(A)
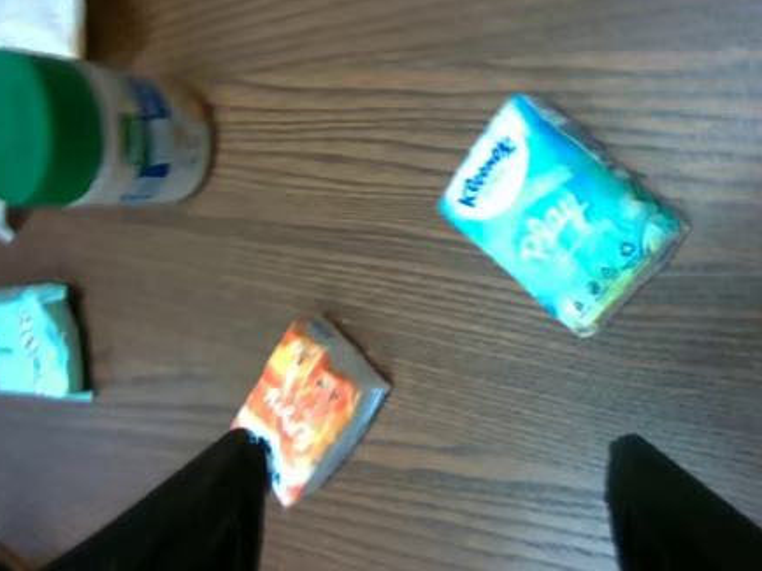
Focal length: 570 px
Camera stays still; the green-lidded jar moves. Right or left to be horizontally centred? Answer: Right.
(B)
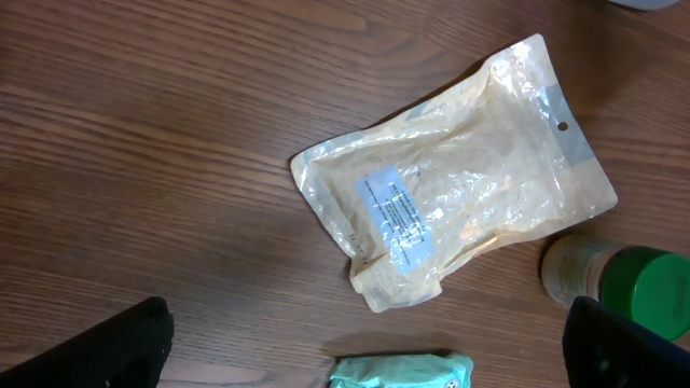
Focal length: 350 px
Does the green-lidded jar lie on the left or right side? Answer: Right.
